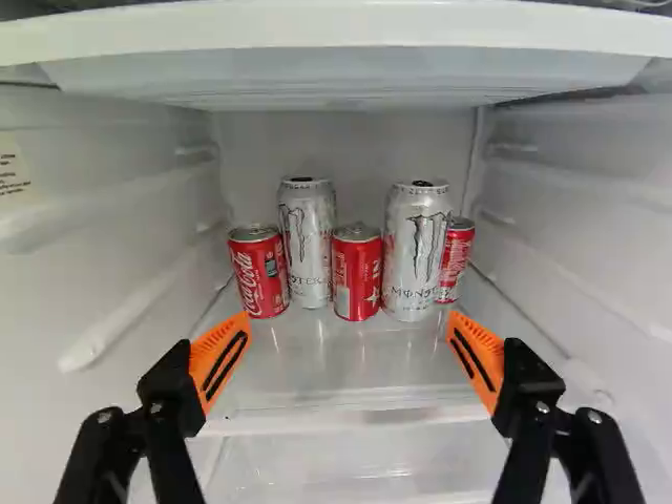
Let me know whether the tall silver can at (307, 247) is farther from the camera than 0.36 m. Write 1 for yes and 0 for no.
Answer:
0
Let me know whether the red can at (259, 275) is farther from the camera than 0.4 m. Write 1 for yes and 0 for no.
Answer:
0
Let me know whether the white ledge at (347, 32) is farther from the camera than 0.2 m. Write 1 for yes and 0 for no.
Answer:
0
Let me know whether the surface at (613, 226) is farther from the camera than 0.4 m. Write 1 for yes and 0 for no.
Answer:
0
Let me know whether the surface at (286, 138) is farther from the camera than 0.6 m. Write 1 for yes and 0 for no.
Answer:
0
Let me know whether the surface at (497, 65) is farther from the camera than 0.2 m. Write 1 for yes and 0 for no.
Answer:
0
